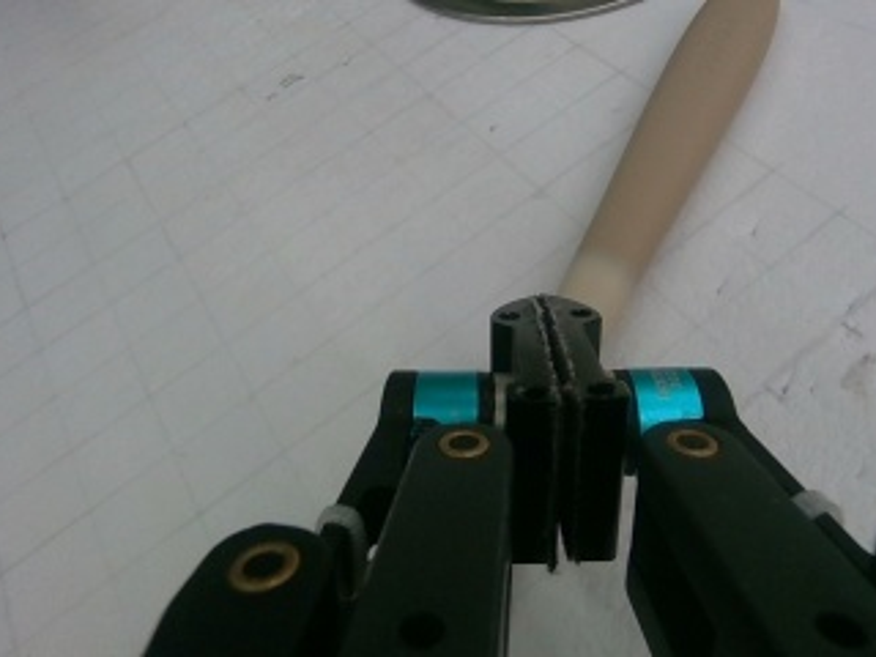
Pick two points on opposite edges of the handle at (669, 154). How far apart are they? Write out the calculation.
Actual size ≈ 2.0 cm
Edge pixels: (633, 136), (704, 172)
Size in pixels = √((704 − 633)² + (172 − 136)²) = 80 px
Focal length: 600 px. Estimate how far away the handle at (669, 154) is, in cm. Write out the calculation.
Distance = focal length × actual size ÷ size in pixels = 600 × 2.0 ÷ 80 = 15.0 cm
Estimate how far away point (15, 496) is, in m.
0.151
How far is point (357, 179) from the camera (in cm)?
18.2
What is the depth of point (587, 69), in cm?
18.7
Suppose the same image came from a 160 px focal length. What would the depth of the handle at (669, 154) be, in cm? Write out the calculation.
Distance = focal length × actual size ÷ size in pixels = 160 × 2.0 ÷ 80 = 4.0 cm
